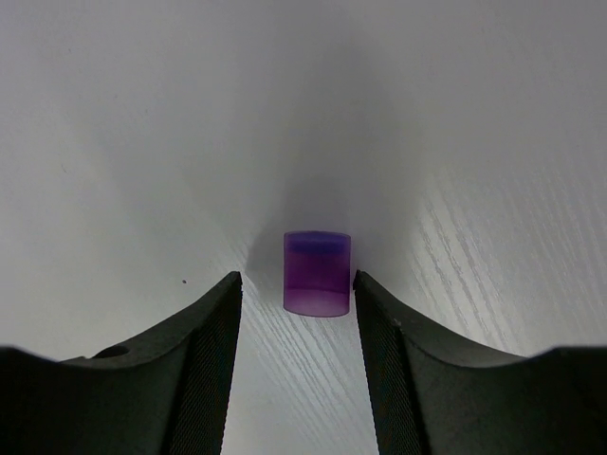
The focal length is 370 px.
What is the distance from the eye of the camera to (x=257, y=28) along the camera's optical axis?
0.14m

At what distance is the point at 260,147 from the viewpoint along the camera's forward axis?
0.15 metres

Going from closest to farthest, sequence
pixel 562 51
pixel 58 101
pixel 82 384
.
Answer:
pixel 82 384 < pixel 562 51 < pixel 58 101

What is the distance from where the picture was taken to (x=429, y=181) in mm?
142

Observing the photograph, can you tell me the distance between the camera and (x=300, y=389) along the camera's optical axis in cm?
17.1

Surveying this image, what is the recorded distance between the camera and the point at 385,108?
138mm

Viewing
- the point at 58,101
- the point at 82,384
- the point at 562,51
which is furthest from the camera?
the point at 58,101

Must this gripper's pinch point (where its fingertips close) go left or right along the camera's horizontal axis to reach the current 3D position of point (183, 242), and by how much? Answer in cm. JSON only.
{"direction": "left", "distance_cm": 5.0}

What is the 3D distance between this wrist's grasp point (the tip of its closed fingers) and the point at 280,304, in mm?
20

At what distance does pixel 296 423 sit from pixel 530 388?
0.16 metres

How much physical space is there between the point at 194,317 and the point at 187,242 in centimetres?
7.1

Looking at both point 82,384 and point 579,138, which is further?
point 579,138

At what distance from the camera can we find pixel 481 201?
0.461 feet

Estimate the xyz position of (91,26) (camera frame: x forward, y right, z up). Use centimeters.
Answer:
(14.7, -8.4, 8.1)

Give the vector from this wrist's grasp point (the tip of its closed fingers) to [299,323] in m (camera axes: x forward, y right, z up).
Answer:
(0.015, 0.001, -0.021)

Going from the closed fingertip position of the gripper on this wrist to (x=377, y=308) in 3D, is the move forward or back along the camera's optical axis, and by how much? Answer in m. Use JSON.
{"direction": "back", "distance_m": 0.045}

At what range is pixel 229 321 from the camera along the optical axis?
0.12m

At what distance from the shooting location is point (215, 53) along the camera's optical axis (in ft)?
0.47

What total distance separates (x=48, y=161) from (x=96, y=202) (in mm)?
28

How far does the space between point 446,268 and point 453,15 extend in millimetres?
93

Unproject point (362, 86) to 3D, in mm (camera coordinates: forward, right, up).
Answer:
(137, 23, 53)

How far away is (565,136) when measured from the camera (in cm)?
13.1

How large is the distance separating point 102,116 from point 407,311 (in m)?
0.14

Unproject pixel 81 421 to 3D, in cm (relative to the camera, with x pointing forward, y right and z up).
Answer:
(4.6, -2.8, -2.4)

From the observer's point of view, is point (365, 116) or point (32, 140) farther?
point (32, 140)

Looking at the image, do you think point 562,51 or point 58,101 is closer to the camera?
point 562,51

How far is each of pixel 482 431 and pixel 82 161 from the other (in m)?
0.17
